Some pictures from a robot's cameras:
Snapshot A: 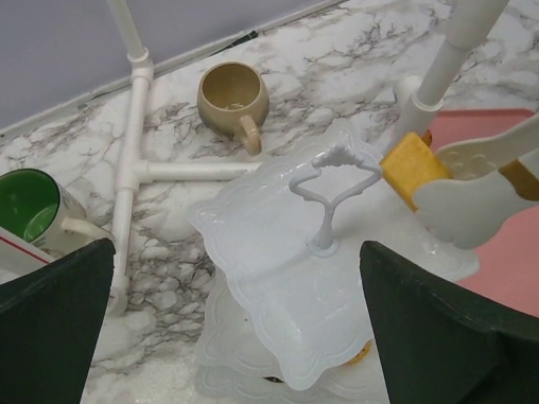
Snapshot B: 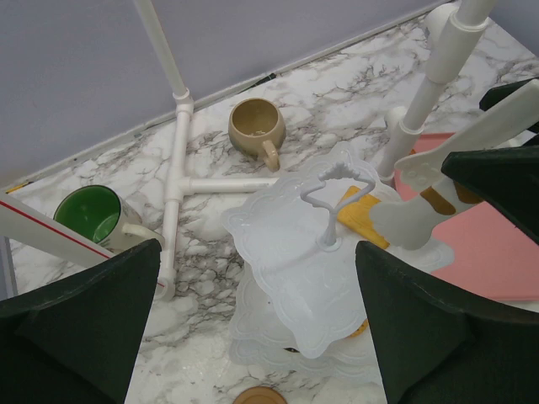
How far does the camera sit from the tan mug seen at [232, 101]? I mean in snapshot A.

24.1 inches

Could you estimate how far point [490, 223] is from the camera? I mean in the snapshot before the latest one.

7.9 inches

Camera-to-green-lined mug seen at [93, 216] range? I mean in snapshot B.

20.7 inches

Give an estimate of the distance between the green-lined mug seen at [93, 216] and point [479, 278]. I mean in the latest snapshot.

24.4 inches

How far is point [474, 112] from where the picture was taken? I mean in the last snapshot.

25.5 inches

